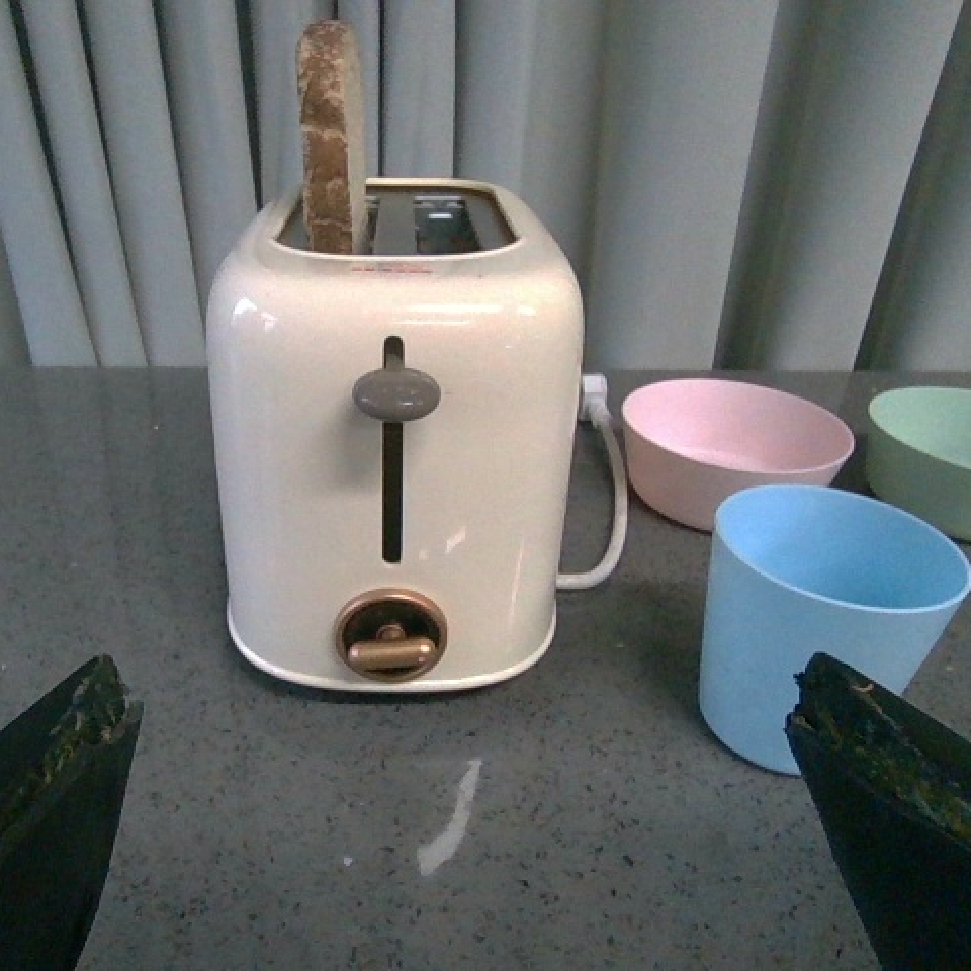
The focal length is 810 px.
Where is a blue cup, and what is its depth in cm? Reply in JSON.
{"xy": [822, 618], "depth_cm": 23.8}
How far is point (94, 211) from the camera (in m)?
0.57
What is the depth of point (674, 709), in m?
0.31
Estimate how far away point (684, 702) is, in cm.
31.2
